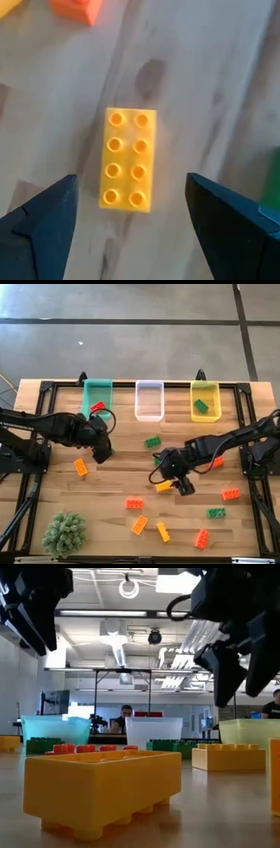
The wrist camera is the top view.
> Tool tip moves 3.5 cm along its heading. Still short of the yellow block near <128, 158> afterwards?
Yes.
